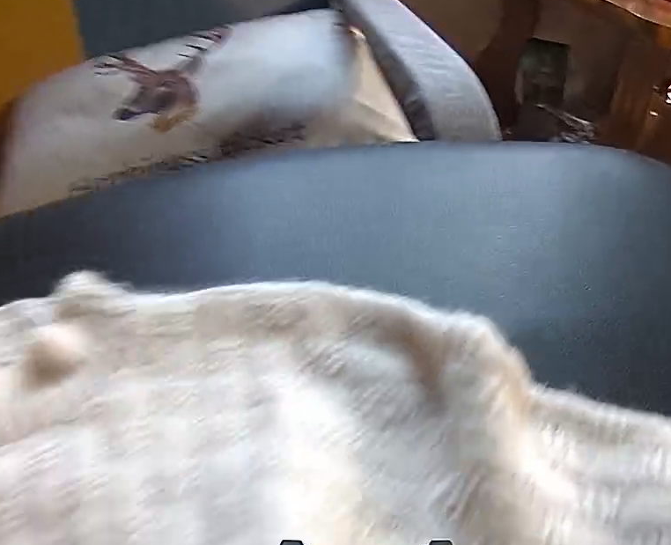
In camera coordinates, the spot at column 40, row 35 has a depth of 63.9 cm.
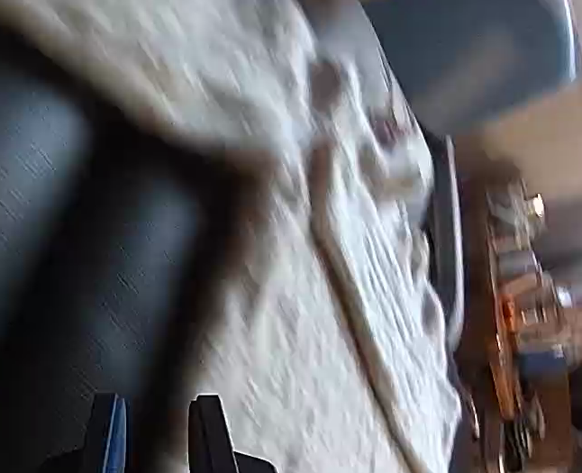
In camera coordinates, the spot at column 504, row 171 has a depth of 140.0 cm.
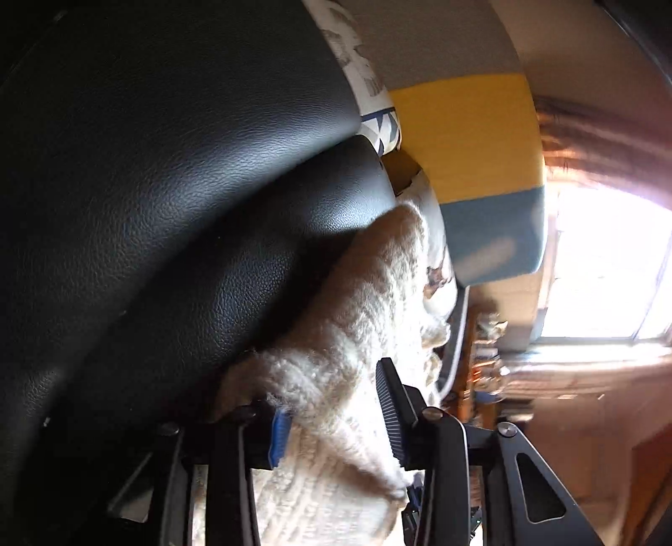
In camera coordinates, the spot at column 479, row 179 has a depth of 56.9 cm.
